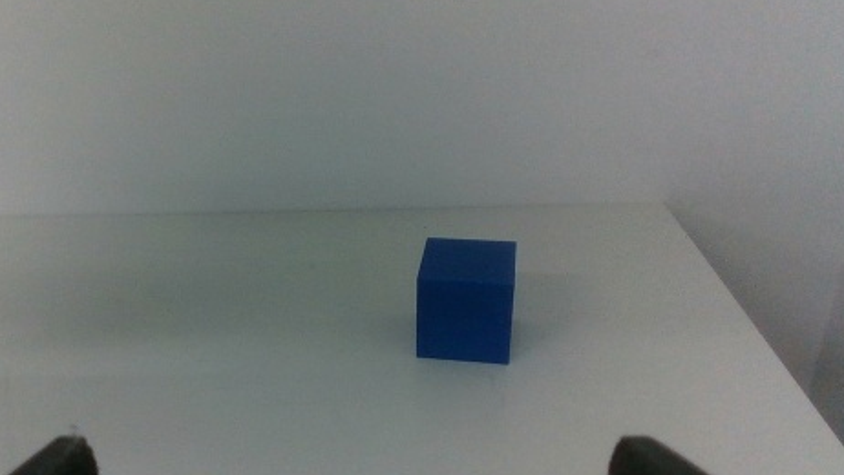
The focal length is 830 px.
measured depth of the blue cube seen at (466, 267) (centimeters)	44.1
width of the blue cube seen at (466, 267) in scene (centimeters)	4.9
